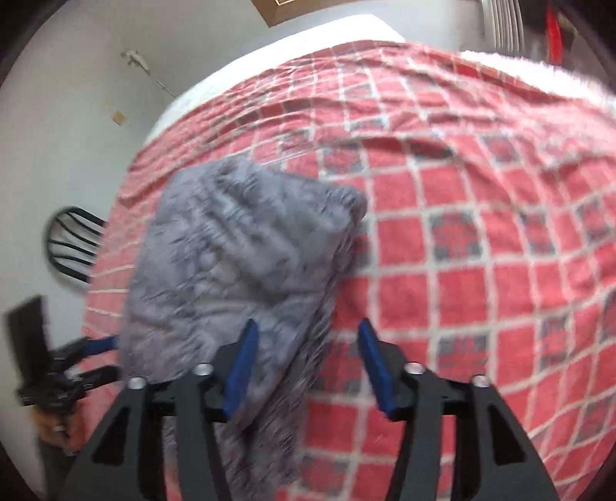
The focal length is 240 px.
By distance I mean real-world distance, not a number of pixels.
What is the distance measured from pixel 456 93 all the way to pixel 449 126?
90mm

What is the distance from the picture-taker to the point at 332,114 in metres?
0.269

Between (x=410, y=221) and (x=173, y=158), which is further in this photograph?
(x=173, y=158)

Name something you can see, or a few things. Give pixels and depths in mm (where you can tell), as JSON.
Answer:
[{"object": "bedspread", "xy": [481, 231], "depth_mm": 154}, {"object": "black chair", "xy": [73, 247]}]

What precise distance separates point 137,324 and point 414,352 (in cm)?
21.3

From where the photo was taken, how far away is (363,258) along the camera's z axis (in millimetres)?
190

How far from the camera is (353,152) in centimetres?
23.3

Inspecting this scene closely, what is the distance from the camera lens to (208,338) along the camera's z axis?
0.127 m

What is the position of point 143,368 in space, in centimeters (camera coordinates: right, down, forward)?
(-12.6, 8.0, 13.5)

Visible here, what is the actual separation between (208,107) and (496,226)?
0.661 metres

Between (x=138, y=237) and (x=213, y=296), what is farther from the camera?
(x=138, y=237)

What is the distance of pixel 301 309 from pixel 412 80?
349mm

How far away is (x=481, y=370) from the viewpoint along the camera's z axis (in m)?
0.122

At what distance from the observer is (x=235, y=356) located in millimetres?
83

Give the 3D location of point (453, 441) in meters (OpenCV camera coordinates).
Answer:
(0.105, 0.130, 0.109)

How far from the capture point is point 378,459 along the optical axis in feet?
0.412

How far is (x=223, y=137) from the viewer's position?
363 millimetres

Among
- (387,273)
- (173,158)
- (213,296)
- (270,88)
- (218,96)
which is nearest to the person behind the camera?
(213,296)
